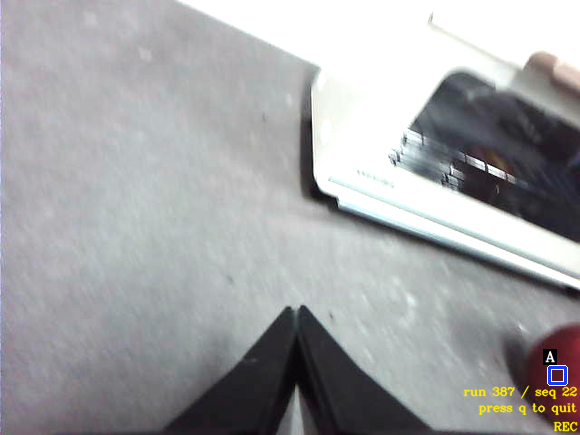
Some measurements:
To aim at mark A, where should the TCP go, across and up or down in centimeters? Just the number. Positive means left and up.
[-18.3, -13.5]
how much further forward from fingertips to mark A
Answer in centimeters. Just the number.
12.9
